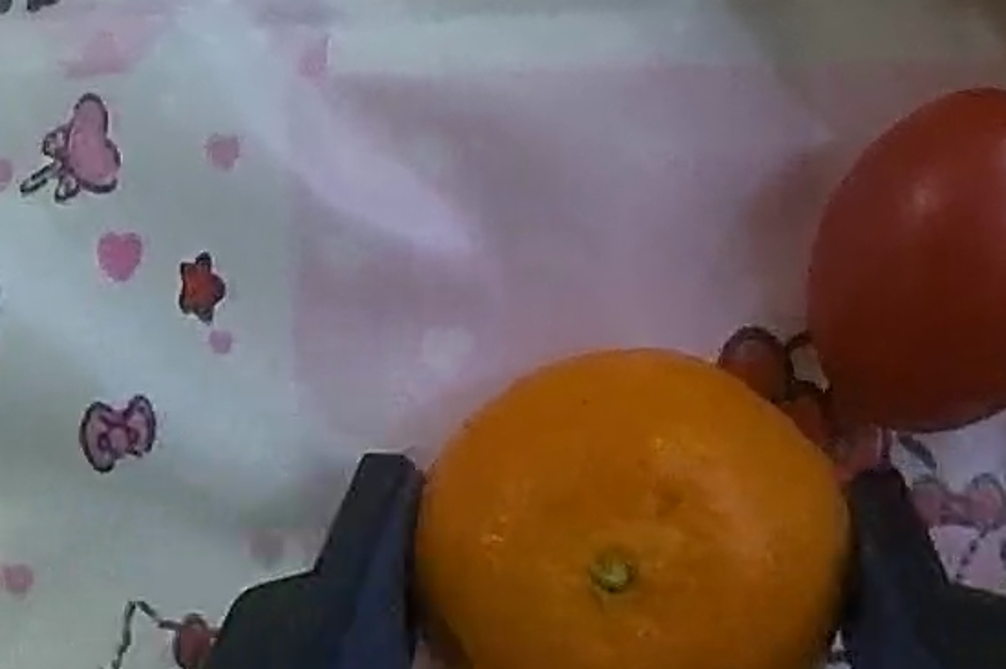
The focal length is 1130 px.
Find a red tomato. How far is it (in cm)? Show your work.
Position in the image: (961, 245)
Endpoints: (957, 94), (957, 426)
Size in pixels = 426 - 94 = 332 px
True size: about 3.6 cm
Distance = focal length * true size / size in pixels = 1130 * 3.6 / 332 = 12.3 cm
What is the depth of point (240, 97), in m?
0.12
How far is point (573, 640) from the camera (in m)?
0.10
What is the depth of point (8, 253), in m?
0.11
